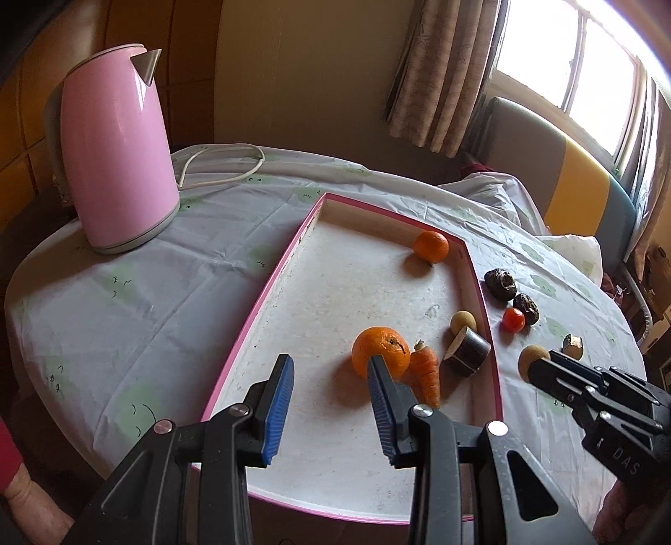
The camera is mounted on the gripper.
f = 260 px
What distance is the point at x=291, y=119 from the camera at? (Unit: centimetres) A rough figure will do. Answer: 114 cm
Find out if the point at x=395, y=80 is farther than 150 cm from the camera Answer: no
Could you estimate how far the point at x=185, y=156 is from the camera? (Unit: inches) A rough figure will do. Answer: 16 in
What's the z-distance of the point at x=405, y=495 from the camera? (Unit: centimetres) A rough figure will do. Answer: 12 cm
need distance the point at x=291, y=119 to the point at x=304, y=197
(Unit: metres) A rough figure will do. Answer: 1.14 m
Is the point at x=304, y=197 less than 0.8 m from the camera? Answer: yes
